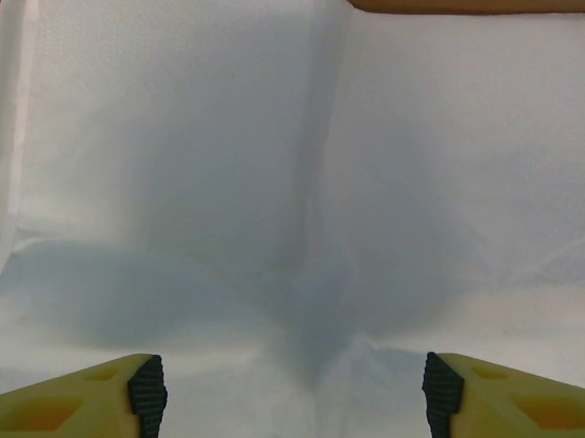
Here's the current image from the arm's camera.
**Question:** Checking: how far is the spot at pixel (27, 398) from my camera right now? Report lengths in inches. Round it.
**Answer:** 3 in

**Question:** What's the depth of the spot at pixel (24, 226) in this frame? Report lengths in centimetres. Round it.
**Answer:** 12 cm

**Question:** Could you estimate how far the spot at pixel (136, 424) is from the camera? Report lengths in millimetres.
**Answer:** 78 mm

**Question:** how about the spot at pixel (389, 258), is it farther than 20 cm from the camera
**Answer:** No

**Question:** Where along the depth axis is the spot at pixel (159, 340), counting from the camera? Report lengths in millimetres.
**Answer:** 117 mm

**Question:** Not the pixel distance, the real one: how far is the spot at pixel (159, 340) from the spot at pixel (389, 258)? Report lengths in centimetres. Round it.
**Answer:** 7 cm

